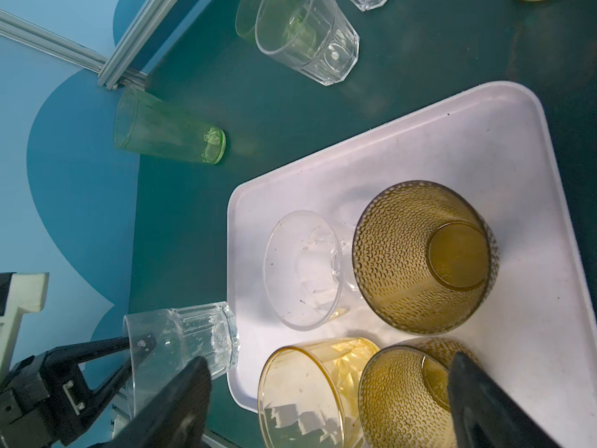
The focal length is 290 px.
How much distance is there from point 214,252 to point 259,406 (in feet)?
0.900

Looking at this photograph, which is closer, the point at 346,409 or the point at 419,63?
the point at 346,409

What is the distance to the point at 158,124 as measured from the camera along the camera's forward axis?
1.332ft

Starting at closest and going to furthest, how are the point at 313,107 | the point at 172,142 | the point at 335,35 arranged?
the point at 335,35 < the point at 313,107 < the point at 172,142

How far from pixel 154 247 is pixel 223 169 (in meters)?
0.272

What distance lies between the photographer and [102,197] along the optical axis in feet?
2.303

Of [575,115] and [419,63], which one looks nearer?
[575,115]

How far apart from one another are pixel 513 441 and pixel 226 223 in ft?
1.403

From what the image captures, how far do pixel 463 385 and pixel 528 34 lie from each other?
0.819 ft

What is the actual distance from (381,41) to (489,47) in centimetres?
11.0

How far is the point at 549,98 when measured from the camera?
0.189m

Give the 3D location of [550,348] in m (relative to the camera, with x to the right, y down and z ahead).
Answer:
(0.167, 0.077, 0.178)

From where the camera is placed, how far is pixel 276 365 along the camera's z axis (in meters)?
0.233

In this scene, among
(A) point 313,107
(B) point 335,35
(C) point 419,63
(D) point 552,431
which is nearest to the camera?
(D) point 552,431

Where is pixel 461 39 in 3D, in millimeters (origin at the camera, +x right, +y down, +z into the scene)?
(143, -151, 235)

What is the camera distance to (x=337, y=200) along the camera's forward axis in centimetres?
30.9

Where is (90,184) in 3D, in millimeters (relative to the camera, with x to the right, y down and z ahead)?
(-474, -86, 690)

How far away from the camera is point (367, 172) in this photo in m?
0.286

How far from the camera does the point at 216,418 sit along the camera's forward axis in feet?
1.393

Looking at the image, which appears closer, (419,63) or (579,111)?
(579,111)

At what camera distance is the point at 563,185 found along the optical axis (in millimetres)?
180

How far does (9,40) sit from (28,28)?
4.7 cm

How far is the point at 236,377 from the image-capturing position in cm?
39.9
